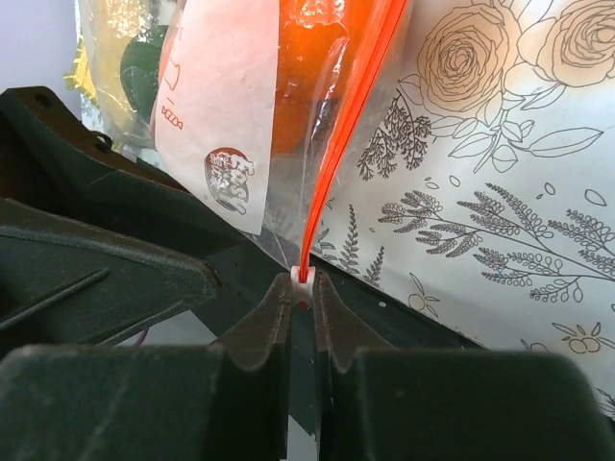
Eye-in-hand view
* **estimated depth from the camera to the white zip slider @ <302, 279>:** 137 mm
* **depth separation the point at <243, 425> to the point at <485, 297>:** 104 mm
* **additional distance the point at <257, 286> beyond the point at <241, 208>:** 128 mm
